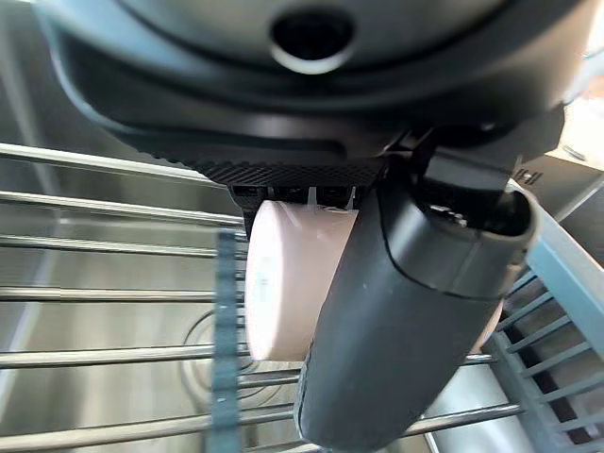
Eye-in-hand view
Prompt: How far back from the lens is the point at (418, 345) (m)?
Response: 0.068 m

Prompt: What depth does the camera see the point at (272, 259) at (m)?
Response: 0.099 m

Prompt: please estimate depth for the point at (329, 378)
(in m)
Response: 0.083 m

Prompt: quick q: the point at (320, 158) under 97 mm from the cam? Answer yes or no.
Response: yes

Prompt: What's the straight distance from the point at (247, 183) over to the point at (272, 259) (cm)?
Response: 2.7 cm

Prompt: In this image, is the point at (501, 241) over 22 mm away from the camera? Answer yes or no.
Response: yes

